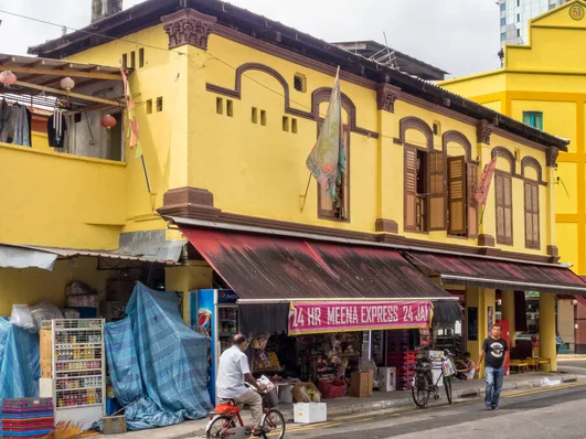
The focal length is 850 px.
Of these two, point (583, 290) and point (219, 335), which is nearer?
point (219, 335)

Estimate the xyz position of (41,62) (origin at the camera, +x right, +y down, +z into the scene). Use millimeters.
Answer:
(-5068, -3168, 16958)

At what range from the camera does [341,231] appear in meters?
21.2

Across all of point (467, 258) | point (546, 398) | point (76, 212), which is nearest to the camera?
point (76, 212)

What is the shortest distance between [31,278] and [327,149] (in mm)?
6924

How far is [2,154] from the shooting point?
53.4 ft

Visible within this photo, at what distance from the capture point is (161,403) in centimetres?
1587

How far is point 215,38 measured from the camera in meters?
17.9

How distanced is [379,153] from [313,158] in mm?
4385

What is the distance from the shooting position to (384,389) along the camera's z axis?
21.7m

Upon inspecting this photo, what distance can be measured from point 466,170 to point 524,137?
21.2ft

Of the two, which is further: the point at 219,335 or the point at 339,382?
the point at 339,382

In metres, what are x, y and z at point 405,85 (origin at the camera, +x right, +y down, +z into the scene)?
(3.19, -3.80, 23.97)

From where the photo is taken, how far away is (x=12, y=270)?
16.3 metres

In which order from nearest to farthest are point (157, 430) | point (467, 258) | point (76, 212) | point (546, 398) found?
point (157, 430) < point (76, 212) < point (546, 398) < point (467, 258)

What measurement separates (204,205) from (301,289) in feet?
8.65

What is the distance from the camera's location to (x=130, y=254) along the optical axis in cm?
1758

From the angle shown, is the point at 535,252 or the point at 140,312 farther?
the point at 535,252

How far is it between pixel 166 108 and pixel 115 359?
5.32m

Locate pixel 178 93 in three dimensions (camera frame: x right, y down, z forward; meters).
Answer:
(-2.36, -2.60, 17.36)

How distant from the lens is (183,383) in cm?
1595

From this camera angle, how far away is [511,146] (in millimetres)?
30199

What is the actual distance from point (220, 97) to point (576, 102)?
3000 centimetres
